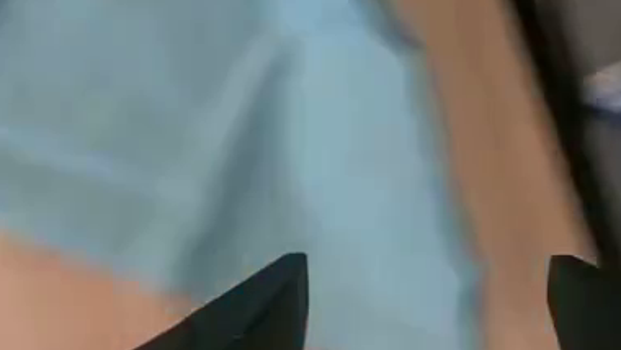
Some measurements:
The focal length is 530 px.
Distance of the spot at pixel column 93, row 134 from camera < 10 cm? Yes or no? no
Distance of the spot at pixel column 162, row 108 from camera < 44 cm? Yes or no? yes
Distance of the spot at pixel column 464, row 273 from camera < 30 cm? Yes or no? yes
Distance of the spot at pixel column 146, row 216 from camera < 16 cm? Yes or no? no
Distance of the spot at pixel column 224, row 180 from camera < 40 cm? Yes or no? yes
